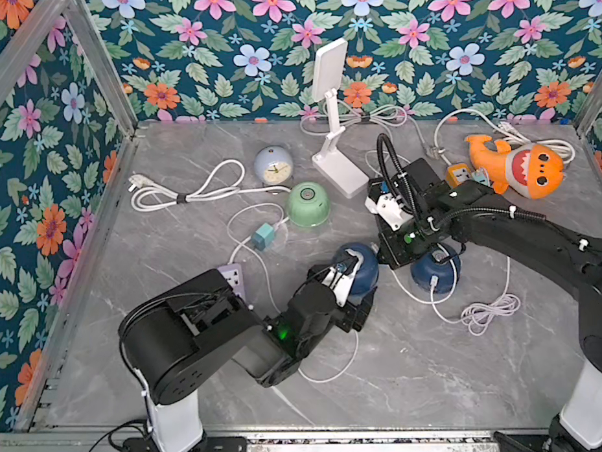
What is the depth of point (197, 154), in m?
1.164
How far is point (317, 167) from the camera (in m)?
1.121
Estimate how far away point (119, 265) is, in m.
0.983
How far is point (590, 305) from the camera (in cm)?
48.3
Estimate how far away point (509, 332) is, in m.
0.891
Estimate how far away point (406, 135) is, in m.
1.210
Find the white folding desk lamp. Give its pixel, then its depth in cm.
(329, 62), 86.7 cm
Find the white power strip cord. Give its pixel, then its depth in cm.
(509, 131), 117.9 cm
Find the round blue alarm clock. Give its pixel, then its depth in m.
(273, 165), 1.042 m
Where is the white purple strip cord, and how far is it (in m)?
(225, 179), 1.116 m
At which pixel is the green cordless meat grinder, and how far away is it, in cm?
(308, 203), 94.5 cm
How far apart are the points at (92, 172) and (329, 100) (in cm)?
59.3
